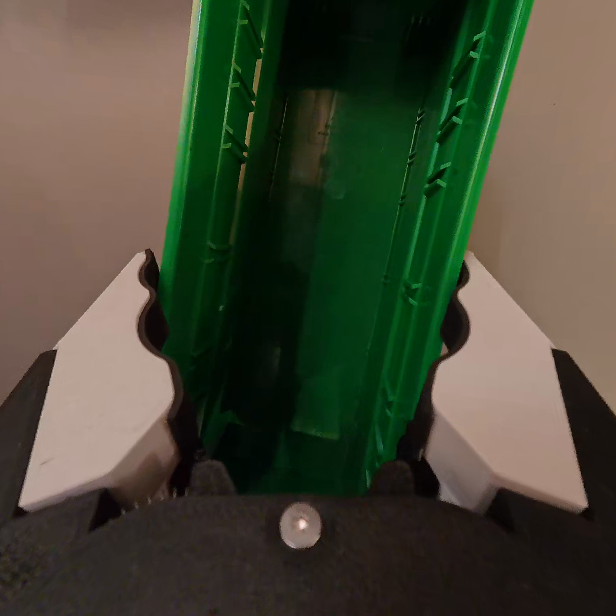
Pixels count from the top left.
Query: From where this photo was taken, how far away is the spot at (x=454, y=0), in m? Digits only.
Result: 0.150
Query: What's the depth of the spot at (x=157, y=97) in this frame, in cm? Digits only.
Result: 25.8
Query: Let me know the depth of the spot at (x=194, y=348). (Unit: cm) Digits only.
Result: 14.7
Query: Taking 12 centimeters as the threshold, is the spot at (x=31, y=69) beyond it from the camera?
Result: yes
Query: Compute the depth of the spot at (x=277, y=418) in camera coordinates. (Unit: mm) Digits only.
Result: 215
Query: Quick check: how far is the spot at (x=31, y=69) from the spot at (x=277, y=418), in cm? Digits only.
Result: 32.6
